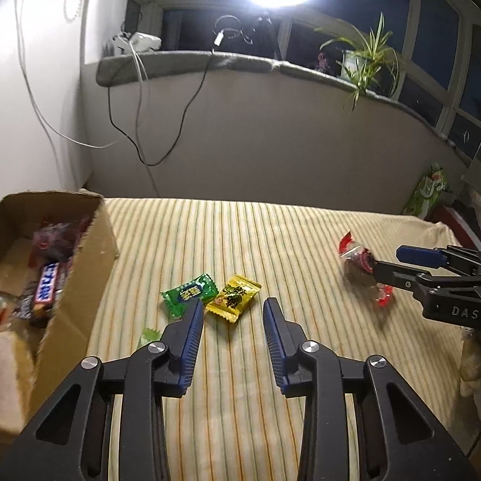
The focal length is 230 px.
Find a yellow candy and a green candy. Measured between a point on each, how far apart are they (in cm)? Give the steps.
Yellow candy: pixel (228, 304), depth ≈ 17.4 cm
Green candy: pixel (201, 288), depth ≈ 18.6 cm
Gap in the image plane ≈ 2.5 cm
Depth gap = 18.6 − 17.4 = 1.2 cm
Total distance = √(gap in the image plane² + depth gap²) = √(2.5² + 1.2²) = 2.8 cm
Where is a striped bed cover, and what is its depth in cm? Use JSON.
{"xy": [234, 428], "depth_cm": 11.5}
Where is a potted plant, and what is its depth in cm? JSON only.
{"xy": [360, 69], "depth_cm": 37.1}
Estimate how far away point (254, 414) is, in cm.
12.4
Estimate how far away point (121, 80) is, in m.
0.368
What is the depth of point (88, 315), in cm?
13.9
